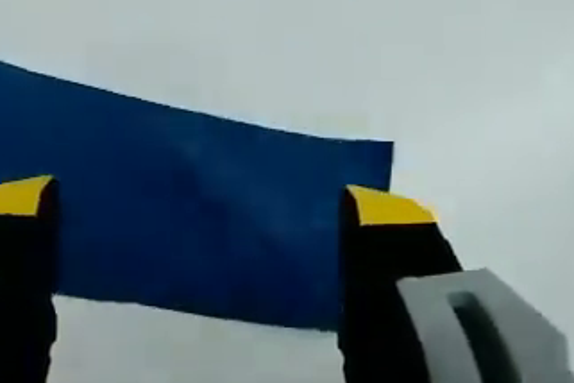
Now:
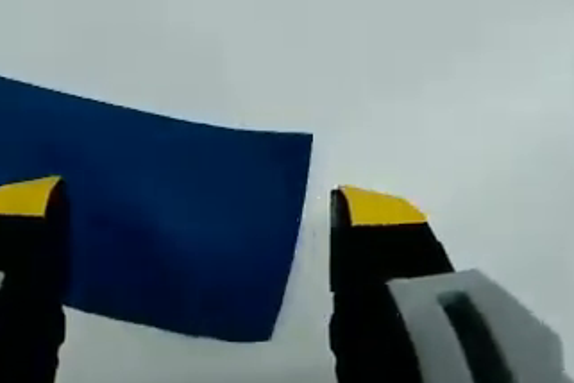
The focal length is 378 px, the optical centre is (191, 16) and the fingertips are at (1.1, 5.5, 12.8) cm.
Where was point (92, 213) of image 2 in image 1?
[125, 208]
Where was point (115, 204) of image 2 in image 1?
[163, 198]
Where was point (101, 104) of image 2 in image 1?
[150, 104]
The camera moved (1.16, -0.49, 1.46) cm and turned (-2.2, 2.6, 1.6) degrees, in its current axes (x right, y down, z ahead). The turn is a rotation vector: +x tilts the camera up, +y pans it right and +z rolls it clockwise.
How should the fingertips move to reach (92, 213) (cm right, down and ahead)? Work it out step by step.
In image 1: (125, 208)
Lens distortion: too large to triangulate
Estimated depth ≈ 13.7 cm
Right of the camera ≈ -4.1 cm
Down from the camera ≈ 8.1 cm
From the fingertips = (right, down, depth) - fingertips = (-4.1, 8.1, 13.7) - (1.1, 5.5, 12.8) = (-5.2, 2.6, 0.9) cm
If I closed now, would that point be between the fingertips? no
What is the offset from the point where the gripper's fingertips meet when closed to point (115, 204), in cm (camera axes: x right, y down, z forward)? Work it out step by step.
In image 1: (163, 198)
Lens distortion: too large to triangulate
Estimated depth ≈ 14.0 cm
Right of the camera ≈ -3.1 cm
Down from the camera ≈ 7.8 cm
From the fingertips = (right, down, depth) - fingertips = (-3.1, 7.8, 14.0) - (1.1, 5.5, 12.8) = (-4.2, 2.3, 1.2) cm
If I closed now, would that point be between the fingertips? no
